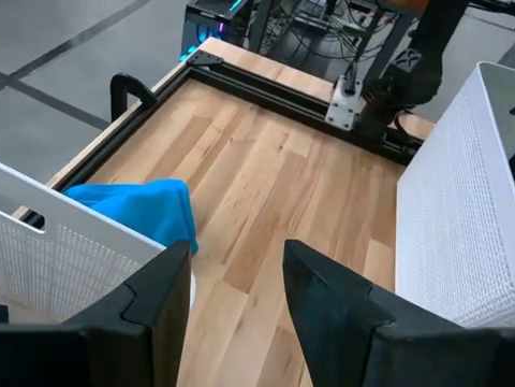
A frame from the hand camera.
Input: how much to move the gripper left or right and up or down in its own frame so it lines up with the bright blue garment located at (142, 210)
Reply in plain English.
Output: The alignment correction needed for the bright blue garment located at (142, 210) in the end effector's frame is 3.7 inches left and 4.2 inches down.
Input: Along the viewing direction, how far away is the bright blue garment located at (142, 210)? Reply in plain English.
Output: The camera is 16.9 inches from the bright blue garment located at (142, 210).
